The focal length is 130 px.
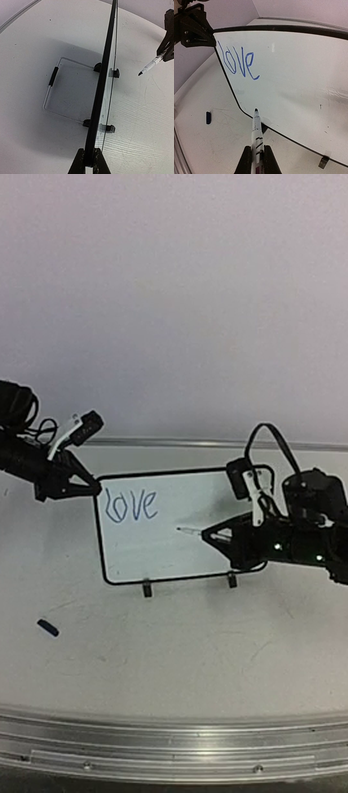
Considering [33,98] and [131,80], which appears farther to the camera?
[131,80]

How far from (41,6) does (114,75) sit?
0.461 meters

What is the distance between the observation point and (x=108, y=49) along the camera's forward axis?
0.112 m

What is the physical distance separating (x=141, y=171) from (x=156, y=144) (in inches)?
3.36

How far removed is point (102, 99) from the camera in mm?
90

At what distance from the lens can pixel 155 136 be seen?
308 mm

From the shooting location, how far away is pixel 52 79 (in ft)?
1.093

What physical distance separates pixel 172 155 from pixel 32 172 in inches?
14.33

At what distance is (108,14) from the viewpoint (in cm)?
54.3

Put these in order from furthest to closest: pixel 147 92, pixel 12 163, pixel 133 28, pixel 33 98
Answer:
pixel 133 28, pixel 147 92, pixel 33 98, pixel 12 163

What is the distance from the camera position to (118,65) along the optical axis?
1.307ft

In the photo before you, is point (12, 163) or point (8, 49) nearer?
point (12, 163)

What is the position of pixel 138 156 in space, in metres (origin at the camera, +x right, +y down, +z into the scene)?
(0.124, 0.170, 0.276)

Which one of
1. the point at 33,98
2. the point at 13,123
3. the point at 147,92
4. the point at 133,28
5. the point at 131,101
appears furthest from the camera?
the point at 133,28

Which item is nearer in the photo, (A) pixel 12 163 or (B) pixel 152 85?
(A) pixel 12 163

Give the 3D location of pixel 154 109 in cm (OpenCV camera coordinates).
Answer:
(19.4, 6.6, 34.6)

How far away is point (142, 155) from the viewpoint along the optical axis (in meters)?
0.279

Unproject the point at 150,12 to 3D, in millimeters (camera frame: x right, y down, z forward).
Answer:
(340, -400, 570)

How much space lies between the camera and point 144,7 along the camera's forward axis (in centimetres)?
56.5

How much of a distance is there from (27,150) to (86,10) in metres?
0.575

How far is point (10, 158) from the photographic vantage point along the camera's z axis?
0.228m

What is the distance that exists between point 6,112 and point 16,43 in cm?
23.3

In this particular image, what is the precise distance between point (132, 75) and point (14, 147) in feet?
1.235
